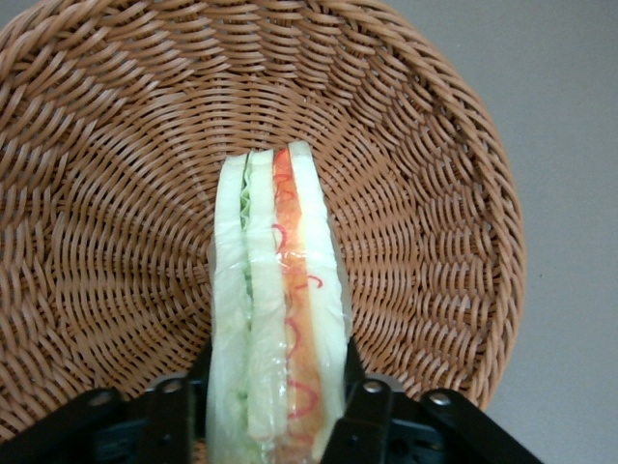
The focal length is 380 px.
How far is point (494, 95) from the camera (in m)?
0.250
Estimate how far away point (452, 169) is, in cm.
20.3
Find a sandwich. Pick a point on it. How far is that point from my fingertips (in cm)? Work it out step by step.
Where the fingertips would meet: at (283, 357), depth ≈ 16.3 cm
Sandwich: at (278, 309), depth ≈ 13.4 cm
Ahead = object depth - fingertip depth = 13.4 - 16.3 = -2.9 cm
Right of the fingertips ≈ 0.0 cm
Down from the fingertips ≈ -2.6 cm
Distance = sqrt(ahead^2 + right^2 + down^2) = sqrt((-2.9)^2 + 0.0^2 + (-2.6)^2) = 3.9 cm
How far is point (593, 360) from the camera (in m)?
0.273
